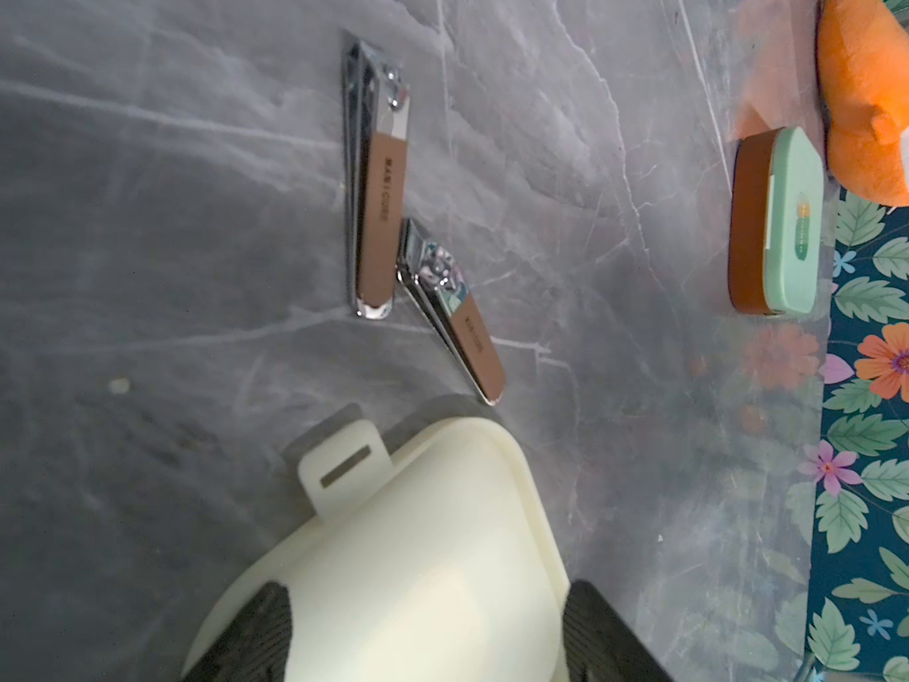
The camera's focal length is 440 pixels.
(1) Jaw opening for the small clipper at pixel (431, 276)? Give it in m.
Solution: From the image, the width of the small clipper at pixel (431, 276) is estimated at 0.014 meters.
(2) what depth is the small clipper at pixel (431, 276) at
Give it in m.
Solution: From where the picture was taken, the small clipper at pixel (431, 276) is about 0.121 meters away.
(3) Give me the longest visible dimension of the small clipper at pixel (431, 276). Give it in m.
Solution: The span of the small clipper at pixel (431, 276) along its longest direction is 0.054 meters.
